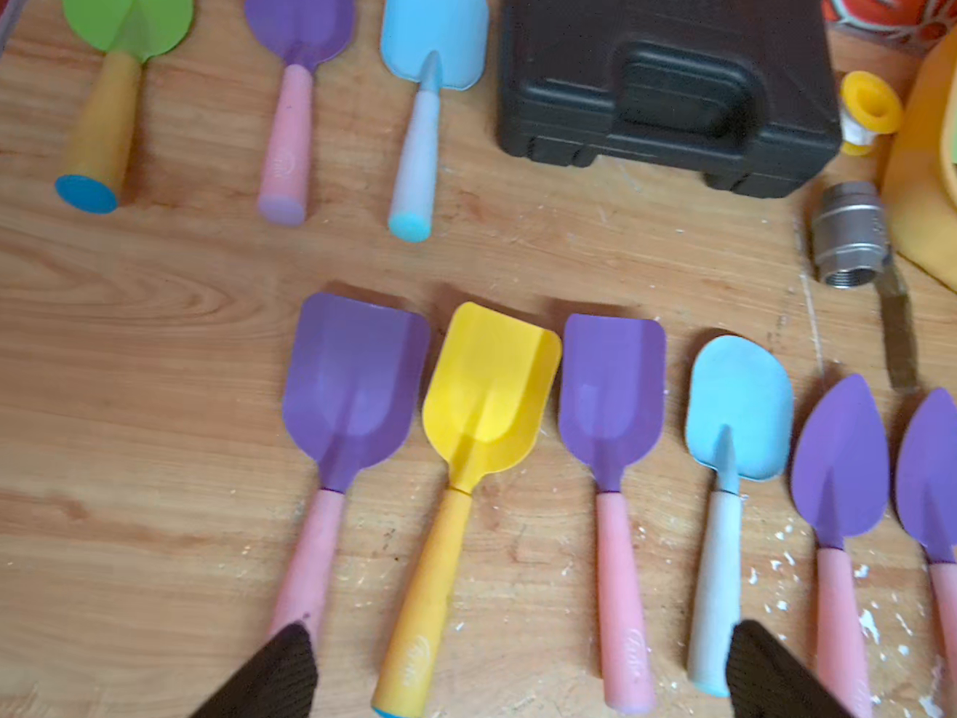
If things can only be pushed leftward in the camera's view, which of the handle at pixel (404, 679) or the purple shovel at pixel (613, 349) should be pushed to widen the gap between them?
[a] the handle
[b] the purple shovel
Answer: a
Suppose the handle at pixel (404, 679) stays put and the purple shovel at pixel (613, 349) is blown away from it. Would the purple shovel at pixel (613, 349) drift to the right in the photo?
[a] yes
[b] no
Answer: a
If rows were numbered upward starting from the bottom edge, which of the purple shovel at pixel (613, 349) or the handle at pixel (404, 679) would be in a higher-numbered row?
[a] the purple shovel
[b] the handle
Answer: a
